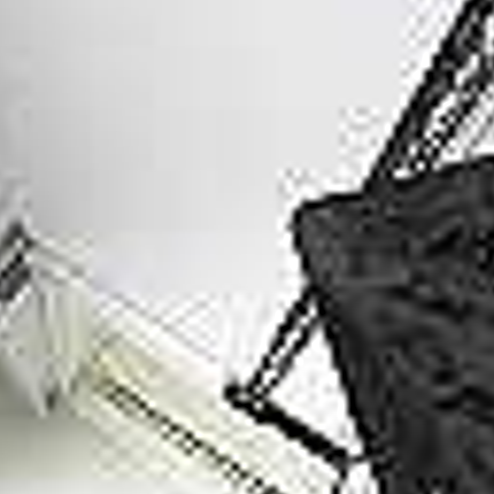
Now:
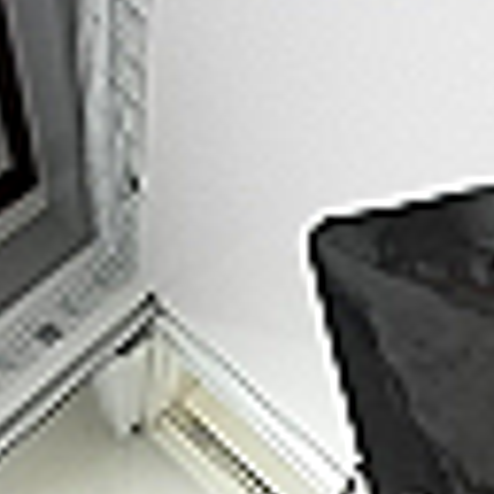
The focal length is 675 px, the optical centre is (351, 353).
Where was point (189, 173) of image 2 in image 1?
[16, 64]
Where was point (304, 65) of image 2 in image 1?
out of view
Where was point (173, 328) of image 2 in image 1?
[51, 261]
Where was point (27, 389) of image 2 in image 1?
out of view
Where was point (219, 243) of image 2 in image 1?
[66, 139]
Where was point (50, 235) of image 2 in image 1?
out of view
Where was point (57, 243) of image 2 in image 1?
out of view
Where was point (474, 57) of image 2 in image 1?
out of view
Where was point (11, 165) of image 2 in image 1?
out of view
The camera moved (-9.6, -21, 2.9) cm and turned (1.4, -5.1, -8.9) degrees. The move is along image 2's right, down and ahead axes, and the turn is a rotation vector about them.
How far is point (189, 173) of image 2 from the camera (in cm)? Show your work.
In image 1: (16, 64)
Lens distortion: small
Corrected for the turn = (16, 64) rotated by (-1.4, 5.1, 8.9) degrees = (135, 52)
Shift in y = 52 − 173 = -121 px
Pixels from centre = 52 − 353 = -301 px
Depth = (focal length × move down − pixels from centre × move ahead) / shift = (675 × (-21) − (-301) × 2.9) / (-121) = (-14175 − (-872.9)) / (-121) = -13302.1 / (-121) = 109.9 cm
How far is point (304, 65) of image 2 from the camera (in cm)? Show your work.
In image 1: out of view, so can't triangulate
Depth ≈ 75.9 cm
